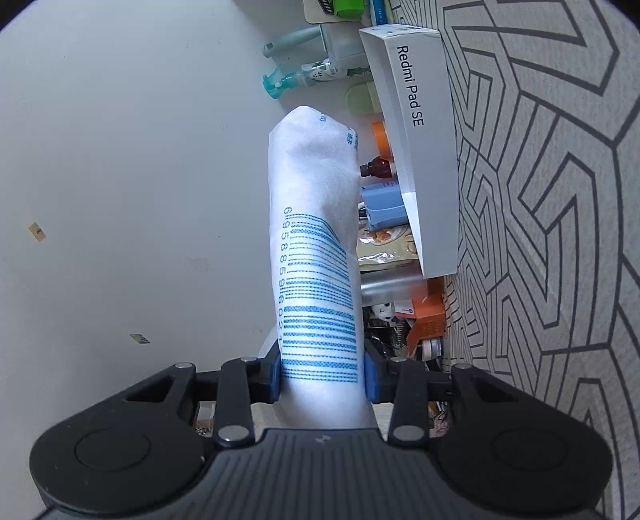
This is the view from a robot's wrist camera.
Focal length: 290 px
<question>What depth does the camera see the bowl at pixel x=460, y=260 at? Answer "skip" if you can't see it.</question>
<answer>skip</answer>
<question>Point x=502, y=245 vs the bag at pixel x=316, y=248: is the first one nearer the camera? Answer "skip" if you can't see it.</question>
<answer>No</answer>
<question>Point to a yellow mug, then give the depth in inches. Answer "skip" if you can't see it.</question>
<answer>skip</answer>
